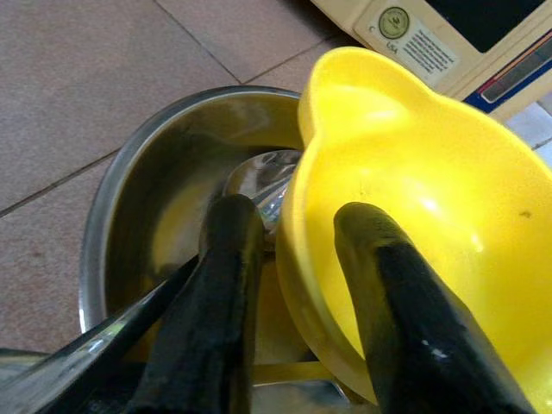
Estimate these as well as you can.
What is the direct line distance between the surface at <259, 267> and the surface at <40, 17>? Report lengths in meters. 0.157 meters
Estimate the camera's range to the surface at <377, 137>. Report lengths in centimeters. 15.2 centimeters
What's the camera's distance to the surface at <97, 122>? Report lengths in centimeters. 14.0 centimeters
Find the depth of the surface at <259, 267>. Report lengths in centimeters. 7.9 centimeters
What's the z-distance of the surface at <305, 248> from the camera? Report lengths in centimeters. 8.5 centimeters
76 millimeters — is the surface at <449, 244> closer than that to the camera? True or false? False
